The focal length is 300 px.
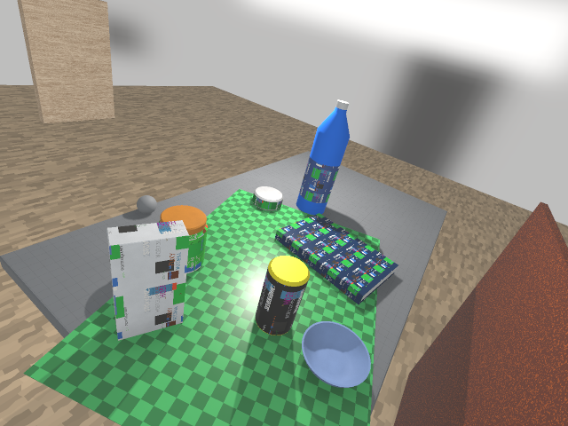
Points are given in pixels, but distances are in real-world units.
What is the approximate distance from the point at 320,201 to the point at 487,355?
0.572 metres

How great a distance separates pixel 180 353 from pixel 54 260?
29.4cm

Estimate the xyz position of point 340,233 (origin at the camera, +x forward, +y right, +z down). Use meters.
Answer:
(0.760, 0.143, 0.053)

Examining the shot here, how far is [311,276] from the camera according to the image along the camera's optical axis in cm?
63.7

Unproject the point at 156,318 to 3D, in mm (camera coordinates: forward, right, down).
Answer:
(441, -188, 155)

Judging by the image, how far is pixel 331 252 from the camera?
683 mm

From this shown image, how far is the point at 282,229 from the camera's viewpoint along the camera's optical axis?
0.718 metres

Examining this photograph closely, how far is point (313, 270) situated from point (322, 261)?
29 mm

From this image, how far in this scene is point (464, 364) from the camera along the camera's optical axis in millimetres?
861

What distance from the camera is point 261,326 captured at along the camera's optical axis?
0.490 metres

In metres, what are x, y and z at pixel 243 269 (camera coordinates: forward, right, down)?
(0.609, -0.082, 0.115)

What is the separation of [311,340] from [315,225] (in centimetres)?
33.2

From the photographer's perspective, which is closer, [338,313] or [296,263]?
[296,263]

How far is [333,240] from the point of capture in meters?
0.728

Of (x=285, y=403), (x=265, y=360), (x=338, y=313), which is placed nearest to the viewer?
(x=285, y=403)

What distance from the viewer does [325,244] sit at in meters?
0.705

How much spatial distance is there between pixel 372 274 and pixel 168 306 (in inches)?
16.43

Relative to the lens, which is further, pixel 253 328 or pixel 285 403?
pixel 253 328

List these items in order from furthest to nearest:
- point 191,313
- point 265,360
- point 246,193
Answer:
point 246,193 → point 191,313 → point 265,360

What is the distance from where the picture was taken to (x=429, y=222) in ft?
3.280

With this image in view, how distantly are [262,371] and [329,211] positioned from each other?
0.551 meters

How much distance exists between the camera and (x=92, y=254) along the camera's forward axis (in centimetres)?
55.5

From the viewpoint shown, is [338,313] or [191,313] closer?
[191,313]
